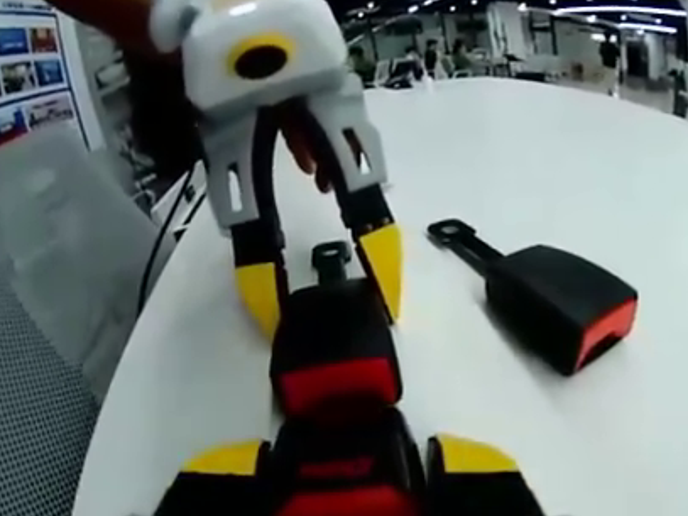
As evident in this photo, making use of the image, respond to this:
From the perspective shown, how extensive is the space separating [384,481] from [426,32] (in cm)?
648.7

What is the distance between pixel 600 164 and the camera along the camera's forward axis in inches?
13.41

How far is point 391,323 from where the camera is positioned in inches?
7.14

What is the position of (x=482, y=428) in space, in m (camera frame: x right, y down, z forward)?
(0.054, 0.065, 0.120)

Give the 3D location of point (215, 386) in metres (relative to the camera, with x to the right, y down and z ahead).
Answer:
(-0.065, 0.064, 0.164)

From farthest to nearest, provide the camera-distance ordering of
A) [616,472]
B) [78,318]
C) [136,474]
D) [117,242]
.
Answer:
[117,242], [78,318], [136,474], [616,472]

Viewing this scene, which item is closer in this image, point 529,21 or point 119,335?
point 119,335

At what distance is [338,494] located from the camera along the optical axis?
86 millimetres

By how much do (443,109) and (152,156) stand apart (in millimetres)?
923

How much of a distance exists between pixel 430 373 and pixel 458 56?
600.2 cm

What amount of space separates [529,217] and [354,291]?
173 millimetres

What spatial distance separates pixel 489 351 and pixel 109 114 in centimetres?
256.5

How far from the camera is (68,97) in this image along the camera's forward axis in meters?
1.510

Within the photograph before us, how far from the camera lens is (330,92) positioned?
175mm

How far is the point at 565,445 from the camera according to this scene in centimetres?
10.3

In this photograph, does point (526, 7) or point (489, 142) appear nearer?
point (489, 142)

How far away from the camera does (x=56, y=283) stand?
203 mm

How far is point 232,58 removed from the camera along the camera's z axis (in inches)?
4.99

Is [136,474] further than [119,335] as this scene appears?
No

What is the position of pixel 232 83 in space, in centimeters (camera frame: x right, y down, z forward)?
(-4.9, -7.8, 14.0)

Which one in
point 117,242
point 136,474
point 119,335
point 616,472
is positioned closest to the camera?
point 616,472

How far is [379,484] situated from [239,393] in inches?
3.68

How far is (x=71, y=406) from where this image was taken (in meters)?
0.169
